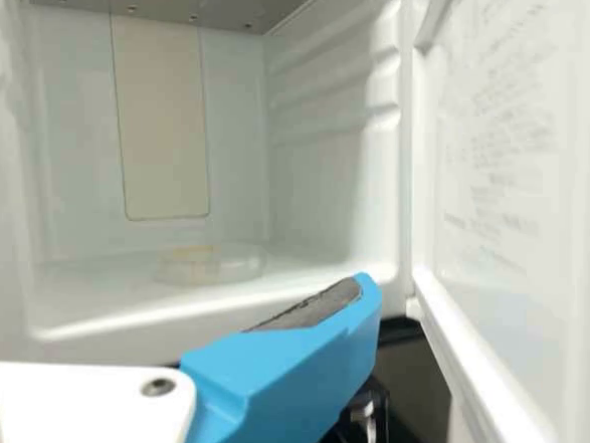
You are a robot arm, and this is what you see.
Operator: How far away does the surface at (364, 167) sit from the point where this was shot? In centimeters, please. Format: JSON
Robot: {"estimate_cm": 39.6}
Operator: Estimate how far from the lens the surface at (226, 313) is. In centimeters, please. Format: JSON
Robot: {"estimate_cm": 29.7}
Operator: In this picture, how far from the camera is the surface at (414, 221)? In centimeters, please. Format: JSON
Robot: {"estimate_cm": 35.6}
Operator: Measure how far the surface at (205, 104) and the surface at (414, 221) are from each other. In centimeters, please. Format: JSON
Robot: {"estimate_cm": 31.2}
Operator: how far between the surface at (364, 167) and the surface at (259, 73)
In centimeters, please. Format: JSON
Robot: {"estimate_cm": 24.2}
